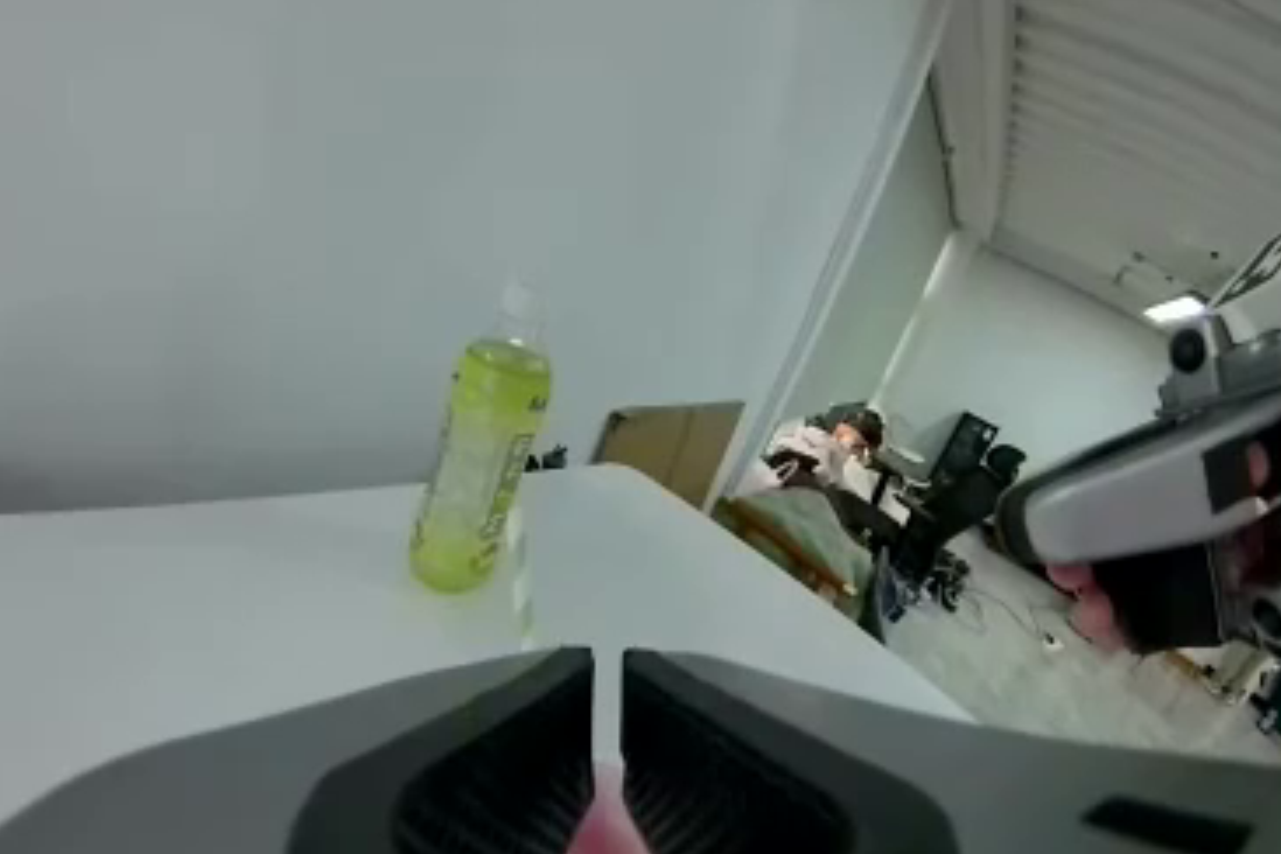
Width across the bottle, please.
2.1 in

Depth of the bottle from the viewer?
12.1 in

